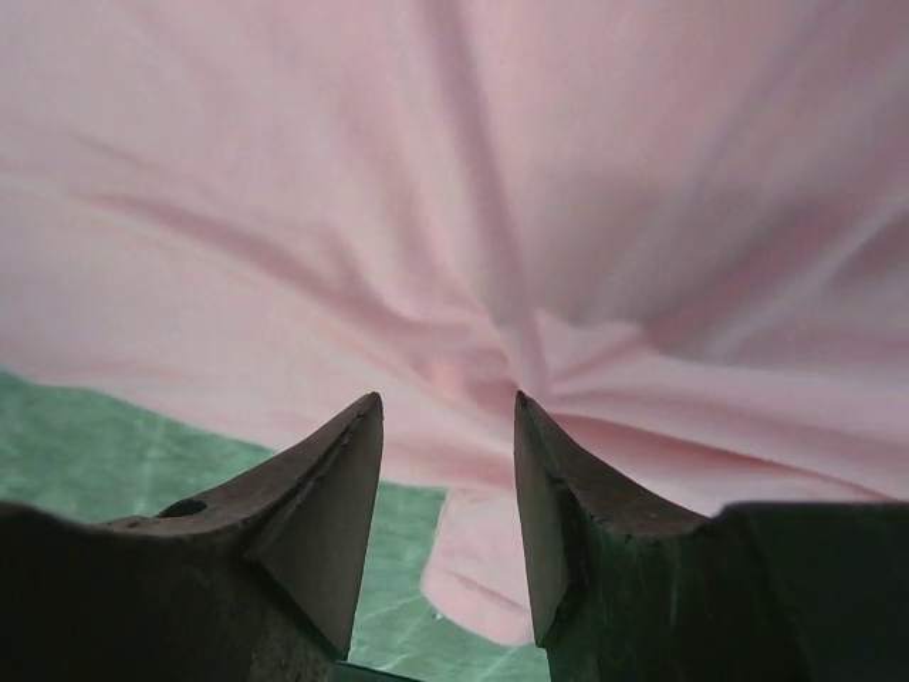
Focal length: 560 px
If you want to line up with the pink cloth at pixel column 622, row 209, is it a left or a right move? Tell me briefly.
Right, that's it.
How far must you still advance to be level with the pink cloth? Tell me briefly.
5cm forward.
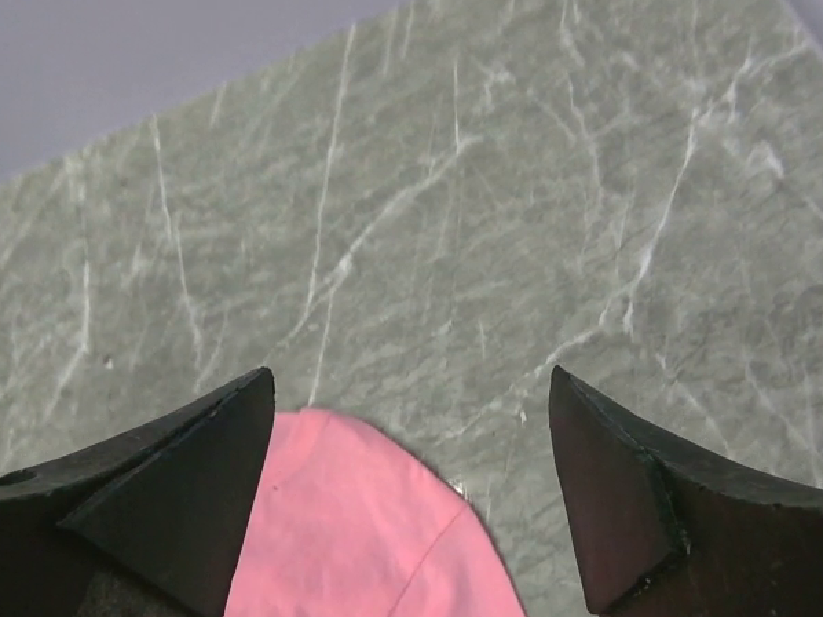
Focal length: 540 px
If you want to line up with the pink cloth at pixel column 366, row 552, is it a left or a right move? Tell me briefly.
Left, that's it.
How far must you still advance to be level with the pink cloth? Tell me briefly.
2cm forward.
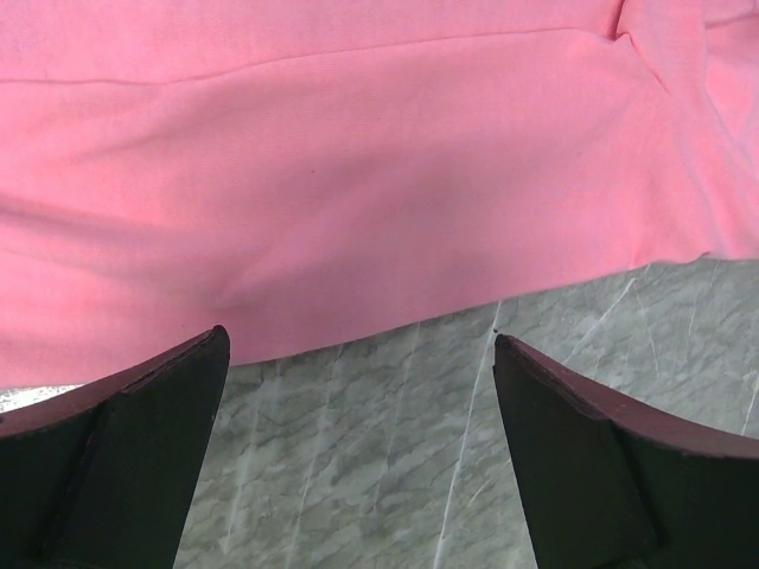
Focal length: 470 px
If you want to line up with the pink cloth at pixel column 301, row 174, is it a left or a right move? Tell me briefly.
Left, that's it.
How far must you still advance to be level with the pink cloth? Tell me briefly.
6cm forward.
